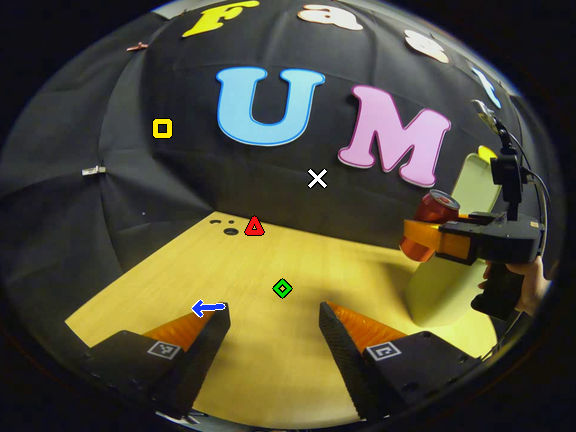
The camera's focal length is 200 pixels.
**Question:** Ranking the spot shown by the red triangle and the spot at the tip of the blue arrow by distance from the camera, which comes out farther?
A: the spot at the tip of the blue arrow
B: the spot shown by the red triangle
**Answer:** B

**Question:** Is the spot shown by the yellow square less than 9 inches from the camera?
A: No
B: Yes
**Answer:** A

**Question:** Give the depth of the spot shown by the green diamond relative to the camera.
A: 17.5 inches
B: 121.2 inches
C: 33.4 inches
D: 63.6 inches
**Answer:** A

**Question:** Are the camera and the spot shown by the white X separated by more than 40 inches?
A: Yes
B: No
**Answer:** B

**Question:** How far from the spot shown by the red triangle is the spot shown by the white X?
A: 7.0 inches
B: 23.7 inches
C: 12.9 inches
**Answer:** C

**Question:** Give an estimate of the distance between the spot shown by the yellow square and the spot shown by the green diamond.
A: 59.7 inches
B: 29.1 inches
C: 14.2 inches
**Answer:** B

